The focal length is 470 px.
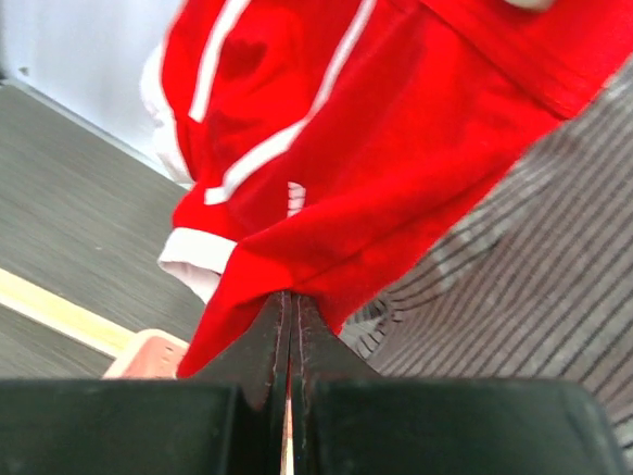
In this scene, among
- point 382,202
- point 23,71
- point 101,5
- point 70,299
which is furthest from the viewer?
point 23,71

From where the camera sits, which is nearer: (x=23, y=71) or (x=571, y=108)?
(x=571, y=108)

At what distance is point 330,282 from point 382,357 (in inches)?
7.02

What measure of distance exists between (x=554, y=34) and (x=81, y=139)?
0.652 m

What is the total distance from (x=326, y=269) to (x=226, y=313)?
0.034 metres

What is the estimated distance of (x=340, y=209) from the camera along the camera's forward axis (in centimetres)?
11.8

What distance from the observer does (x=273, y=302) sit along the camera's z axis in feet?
0.419

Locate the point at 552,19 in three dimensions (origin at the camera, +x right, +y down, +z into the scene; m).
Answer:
(0.043, -0.040, 0.088)

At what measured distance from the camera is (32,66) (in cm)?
65.6

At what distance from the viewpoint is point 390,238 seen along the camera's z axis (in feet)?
0.381

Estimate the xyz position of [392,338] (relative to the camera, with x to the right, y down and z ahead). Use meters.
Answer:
(0.046, 0.062, 0.287)

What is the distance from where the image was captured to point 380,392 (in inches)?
1.30

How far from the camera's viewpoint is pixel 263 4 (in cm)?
25.3

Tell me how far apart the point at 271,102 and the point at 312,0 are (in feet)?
0.167

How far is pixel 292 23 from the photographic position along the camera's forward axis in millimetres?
236

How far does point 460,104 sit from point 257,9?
0.192 meters

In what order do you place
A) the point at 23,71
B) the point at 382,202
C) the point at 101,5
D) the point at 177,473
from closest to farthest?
the point at 177,473 → the point at 382,202 → the point at 101,5 → the point at 23,71

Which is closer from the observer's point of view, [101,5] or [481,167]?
[481,167]

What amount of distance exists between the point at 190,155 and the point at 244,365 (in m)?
0.240

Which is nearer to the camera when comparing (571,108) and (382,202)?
(571,108)

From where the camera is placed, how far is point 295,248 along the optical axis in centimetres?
12.7

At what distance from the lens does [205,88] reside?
285 millimetres

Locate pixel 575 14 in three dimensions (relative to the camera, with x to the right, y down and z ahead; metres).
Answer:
(0.046, -0.039, 0.085)
